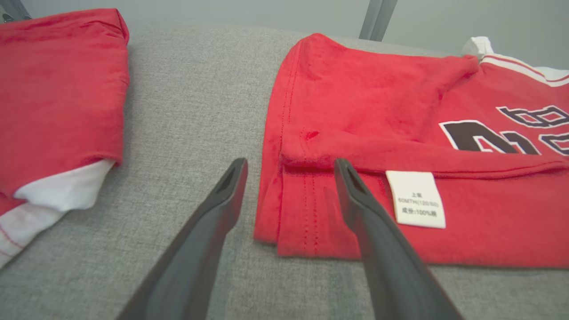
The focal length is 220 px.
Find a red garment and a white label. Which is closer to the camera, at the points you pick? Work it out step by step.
Red garment: pixel (364, 106), depth ≈ 17.8 cm
White label: pixel (418, 202), depth ≈ 11.0 cm
Comparison: 11.0 < 17.8
Closer to the camera: white label
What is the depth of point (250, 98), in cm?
17.9
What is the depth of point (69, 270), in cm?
9.6
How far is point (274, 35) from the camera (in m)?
0.276
